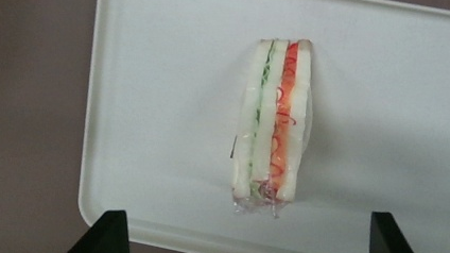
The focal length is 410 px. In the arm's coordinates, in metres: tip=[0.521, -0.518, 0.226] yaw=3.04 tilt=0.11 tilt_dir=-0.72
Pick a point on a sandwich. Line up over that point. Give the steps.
Sandwich: at (273, 124)
Where the gripper would land: (282, 136)
Gap right in the picture ≈ -0.007 m
Gap up in the picture ≈ 0.007 m
Picture right, in the arm's axes = (cos(yaw), sin(yaw)) = (cos(3.04), sin(3.04)) = (-0.995, 0.101)
Picture up, in the arm's axes = (-sin(yaw), cos(yaw)) = (-0.101, -0.995)
Move = gap right × picture right + gap up × picture up = -0.007 × (-0.995, 0.101) + 0.007 × (-0.101, -0.995) = (0.006, -0.008) m
Target = tip + move = (0.521, -0.518) + (0.006, -0.008) = (0.527, -0.526) m
Length of the move = √(0.006² + (-0.008)²) = 0.010 m
Lined up already (within 0.02 m)? 0.010 < 0.02, so yes
